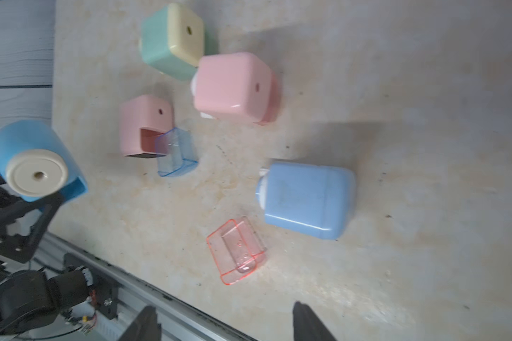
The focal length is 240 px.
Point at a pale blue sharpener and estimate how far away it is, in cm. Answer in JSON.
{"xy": [308, 199], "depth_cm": 18.7}
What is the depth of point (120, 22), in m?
0.440
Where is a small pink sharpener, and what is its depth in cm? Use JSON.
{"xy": [144, 121], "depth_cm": 32.6}
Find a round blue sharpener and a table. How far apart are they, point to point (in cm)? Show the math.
Round blue sharpener: pixel (34, 158), depth ≈ 22.8 cm
Table: pixel (407, 59), depth ≈ 21.4 cm
Difference in the image plane ≈ 35.7 cm
Depth difference = 22.8 − 21.4 = 1.4 cm
Straight-line distance = √(difference in the image plane² + depth difference²) = √(35.7² + 1.4²) = 35.7 cm
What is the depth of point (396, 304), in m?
0.221
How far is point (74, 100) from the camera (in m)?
0.535
